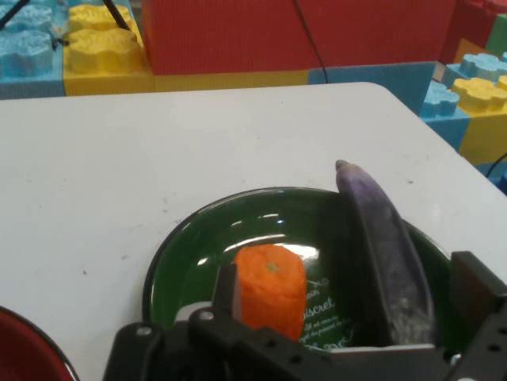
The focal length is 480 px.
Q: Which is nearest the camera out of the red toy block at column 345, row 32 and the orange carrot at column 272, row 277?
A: the orange carrot
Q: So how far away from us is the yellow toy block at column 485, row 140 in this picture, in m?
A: 1.224 m
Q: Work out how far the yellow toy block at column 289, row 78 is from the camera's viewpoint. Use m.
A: 0.951 m
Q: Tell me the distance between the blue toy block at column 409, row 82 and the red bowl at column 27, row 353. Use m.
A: 0.953 m
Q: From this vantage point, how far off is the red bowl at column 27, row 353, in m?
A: 0.267 m
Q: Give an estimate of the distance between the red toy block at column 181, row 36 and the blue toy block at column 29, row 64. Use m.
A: 0.261 m
